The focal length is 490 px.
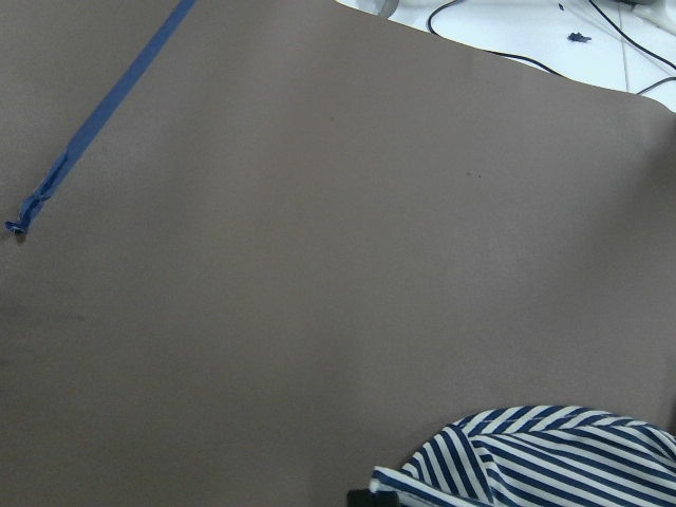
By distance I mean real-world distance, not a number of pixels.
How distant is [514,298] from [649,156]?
0.558ft

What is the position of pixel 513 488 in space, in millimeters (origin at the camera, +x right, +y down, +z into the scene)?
(74, 98, 207)

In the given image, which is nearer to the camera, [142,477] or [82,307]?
[142,477]

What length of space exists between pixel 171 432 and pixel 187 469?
0.63 inches

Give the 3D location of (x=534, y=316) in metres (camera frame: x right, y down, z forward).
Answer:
(0.103, 0.031, 0.258)

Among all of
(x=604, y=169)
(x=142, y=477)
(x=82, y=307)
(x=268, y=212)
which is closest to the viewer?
(x=142, y=477)

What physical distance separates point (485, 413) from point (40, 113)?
0.908 feet

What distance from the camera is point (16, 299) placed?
0.215 metres

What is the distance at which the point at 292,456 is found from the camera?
20.3 centimetres

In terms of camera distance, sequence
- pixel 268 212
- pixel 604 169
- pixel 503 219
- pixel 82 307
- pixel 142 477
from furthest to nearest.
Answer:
pixel 604 169, pixel 503 219, pixel 268 212, pixel 82 307, pixel 142 477

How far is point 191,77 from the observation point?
0.300m

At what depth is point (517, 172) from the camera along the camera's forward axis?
0.309 meters

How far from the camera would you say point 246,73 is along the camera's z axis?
12.22 inches

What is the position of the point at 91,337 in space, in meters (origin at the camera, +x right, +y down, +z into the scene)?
(-0.107, 0.035, 0.213)

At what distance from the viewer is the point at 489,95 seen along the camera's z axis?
0.341m

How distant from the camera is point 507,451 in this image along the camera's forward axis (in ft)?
0.696

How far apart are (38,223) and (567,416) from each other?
0.265 meters

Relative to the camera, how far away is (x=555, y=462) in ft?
0.704

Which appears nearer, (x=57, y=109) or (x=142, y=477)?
(x=142, y=477)

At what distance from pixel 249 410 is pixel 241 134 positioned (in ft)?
0.514

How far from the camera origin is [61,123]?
0.266m
